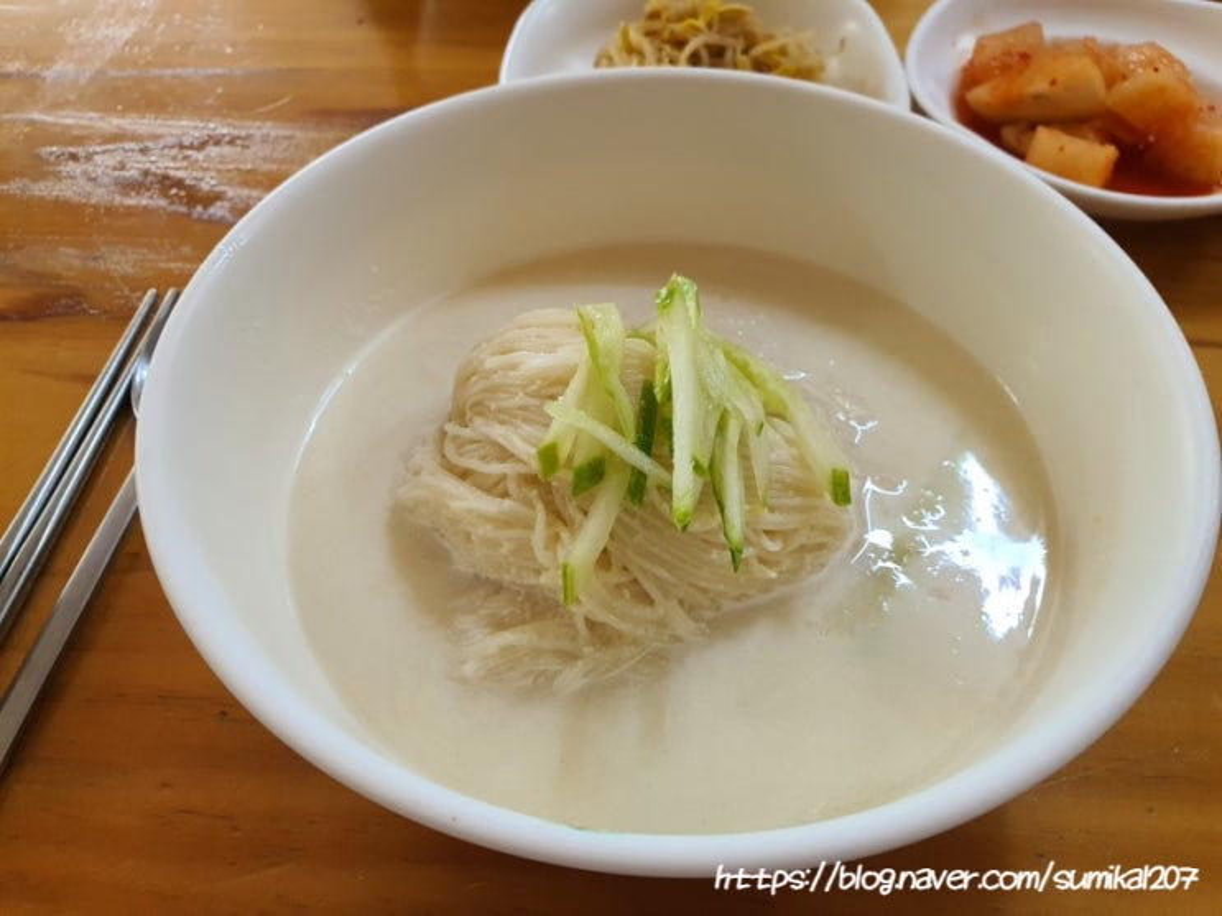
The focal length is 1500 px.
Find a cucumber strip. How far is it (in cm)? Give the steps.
Location: (681, 395)
Endpoints: (675, 277), (685, 527)
Span in the image = √((685 − 675)² + (527 − 277)²) = 250 px
Real span ≈ 5.0 cm
Depth = focal length × real span ÷ span in the image = 1500 × 5.0 ÷ 250 = 30.0 cm
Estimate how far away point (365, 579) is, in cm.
31.5
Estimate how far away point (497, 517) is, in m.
0.314
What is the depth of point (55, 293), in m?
0.391
